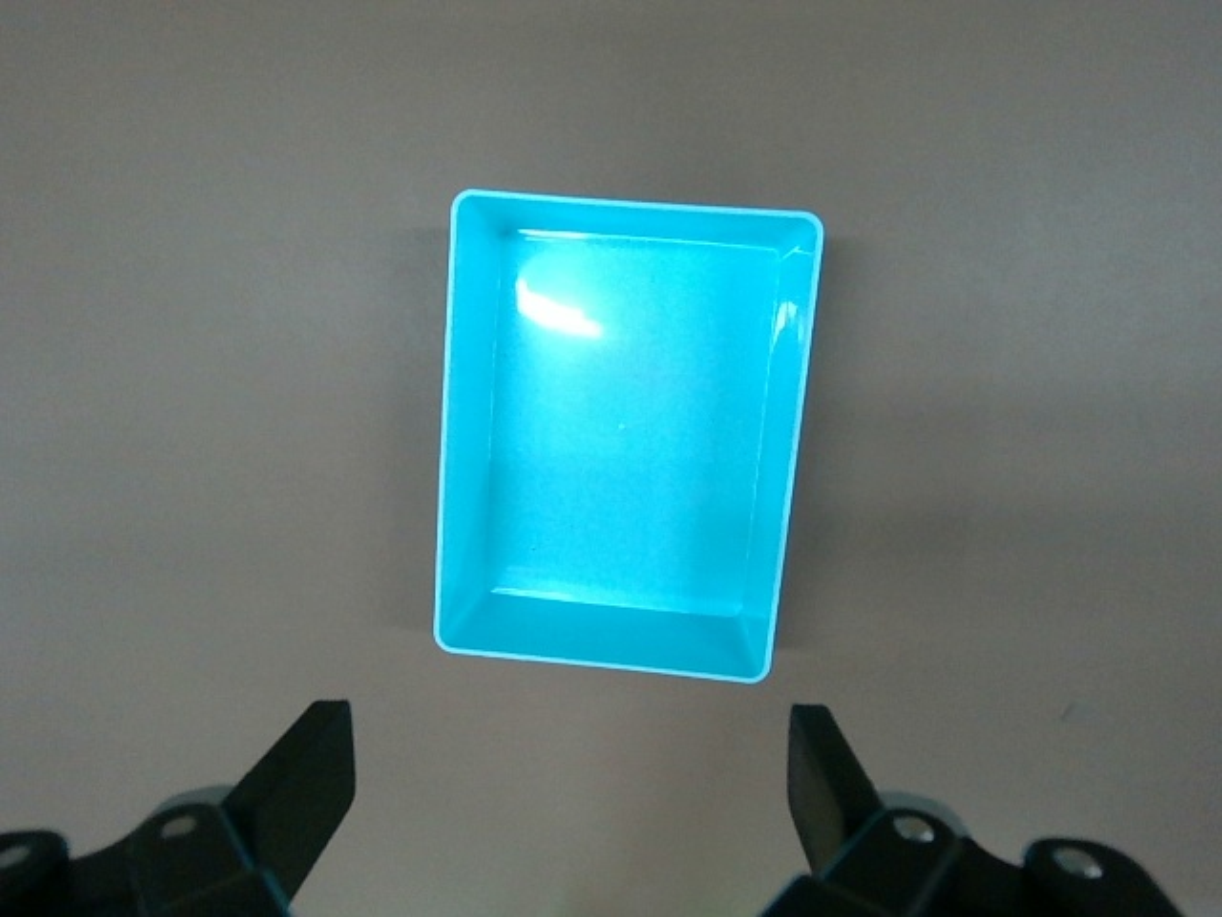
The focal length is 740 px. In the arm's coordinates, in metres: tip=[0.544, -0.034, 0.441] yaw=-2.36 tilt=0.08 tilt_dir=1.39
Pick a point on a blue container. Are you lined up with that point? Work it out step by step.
Blue container: at (621, 459)
Spot straight below the gripper: (638, 471)
Error right in the image ~ -0.014 m
Error up in the image ~ 0.010 m
Image right, in the arm's axes = (cos(yaw), sin(yaw)) = (cos(-2.36), sin(-2.36)) = (-0.710, -0.704)
Image up, in the arm's axes = (-sin(yaw), cos(yaw)) = (0.704, -0.710)
Move = error right * image right + error up * image up = -0.014 * (-0.710, -0.704) + 0.010 * (0.704, -0.710) = (0.017, 0.003) m
Target = tip + move = (0.544, -0.034) + (0.017, 0.003) = (0.561, -0.031) m
Length of the move = sqrt(0.017**2 + 0.003**2) = 0.017 m
Lined up (within 0.02 m)? 0.017 < 0.02, so yes
